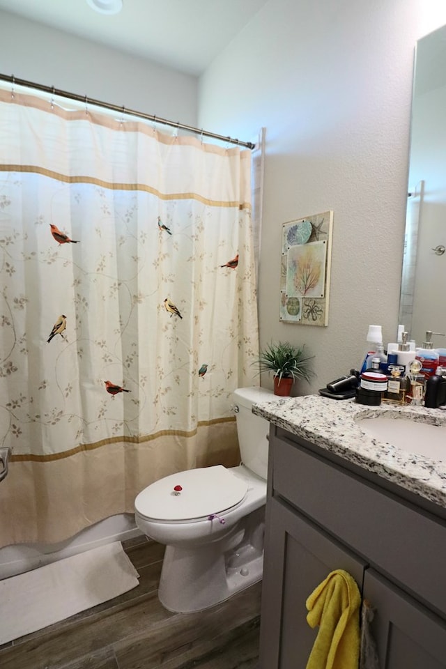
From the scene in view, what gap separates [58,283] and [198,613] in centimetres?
146

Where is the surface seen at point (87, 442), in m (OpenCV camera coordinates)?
(-0.64, 0.50, 1.60)

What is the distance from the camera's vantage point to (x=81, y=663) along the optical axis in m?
1.18

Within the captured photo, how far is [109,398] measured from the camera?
1.62 m

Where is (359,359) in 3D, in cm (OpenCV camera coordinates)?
(52, 9, 131)

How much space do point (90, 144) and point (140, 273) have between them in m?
0.58

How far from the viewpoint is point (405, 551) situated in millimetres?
628

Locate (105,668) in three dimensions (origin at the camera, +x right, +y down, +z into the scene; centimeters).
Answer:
(-40, 113, 115)

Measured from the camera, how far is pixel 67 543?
1653 millimetres

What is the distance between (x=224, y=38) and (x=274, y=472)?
2.20m

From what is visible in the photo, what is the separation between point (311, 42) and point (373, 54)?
37cm

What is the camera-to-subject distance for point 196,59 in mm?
2031

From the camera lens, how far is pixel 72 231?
1.50 metres

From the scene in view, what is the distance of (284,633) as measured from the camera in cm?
93

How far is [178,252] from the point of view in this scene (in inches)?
66.3

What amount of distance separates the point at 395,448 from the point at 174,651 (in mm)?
1152

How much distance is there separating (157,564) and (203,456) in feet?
1.76

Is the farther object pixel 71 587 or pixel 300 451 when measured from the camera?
pixel 71 587

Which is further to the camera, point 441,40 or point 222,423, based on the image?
point 222,423

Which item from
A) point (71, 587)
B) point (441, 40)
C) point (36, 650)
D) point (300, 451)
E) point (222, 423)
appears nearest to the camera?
point (300, 451)

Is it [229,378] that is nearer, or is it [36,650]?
[36,650]

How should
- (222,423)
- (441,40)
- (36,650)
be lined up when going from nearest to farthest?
1. (441,40)
2. (36,650)
3. (222,423)

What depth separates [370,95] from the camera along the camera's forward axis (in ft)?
4.00
